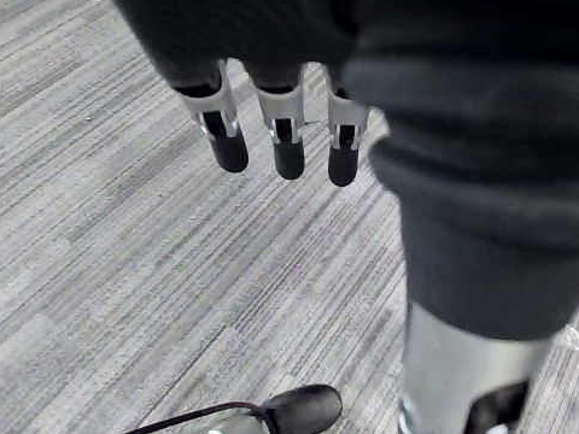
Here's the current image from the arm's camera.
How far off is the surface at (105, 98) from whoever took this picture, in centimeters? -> Roughly 70.5 cm
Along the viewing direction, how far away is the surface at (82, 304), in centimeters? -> Roughly 55.3 cm
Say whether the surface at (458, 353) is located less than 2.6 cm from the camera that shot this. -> No
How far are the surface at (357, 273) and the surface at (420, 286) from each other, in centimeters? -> Roughly 55.2 cm
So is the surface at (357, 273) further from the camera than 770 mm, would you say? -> No
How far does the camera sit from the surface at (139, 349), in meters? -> Roughly 0.528 m
